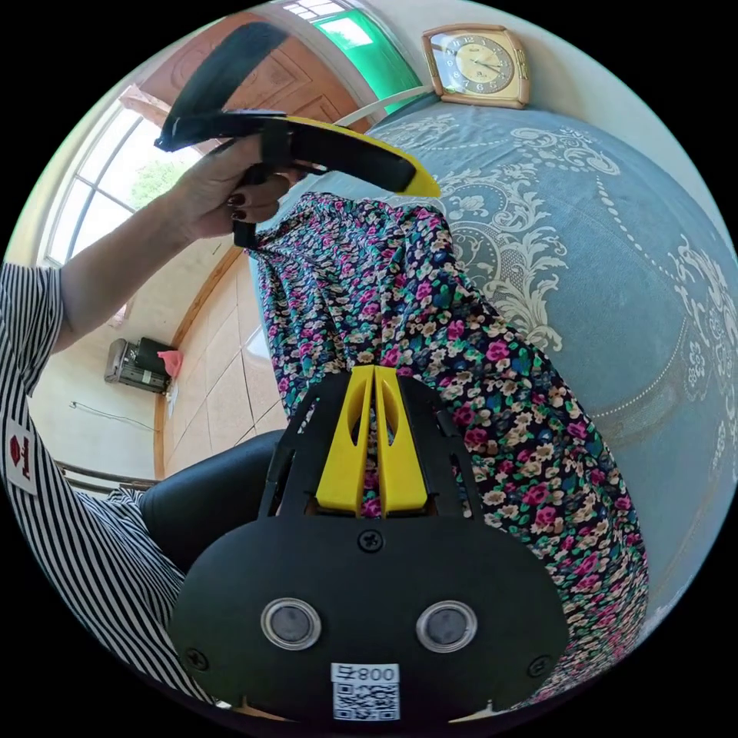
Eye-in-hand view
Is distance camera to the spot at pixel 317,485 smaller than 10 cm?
Yes.
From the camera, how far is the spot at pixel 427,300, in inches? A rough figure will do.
7
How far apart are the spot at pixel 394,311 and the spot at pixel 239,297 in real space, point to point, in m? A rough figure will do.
2.01
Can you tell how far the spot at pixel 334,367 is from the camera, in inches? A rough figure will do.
8
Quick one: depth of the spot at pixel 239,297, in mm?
1669
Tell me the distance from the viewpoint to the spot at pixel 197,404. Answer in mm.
1645
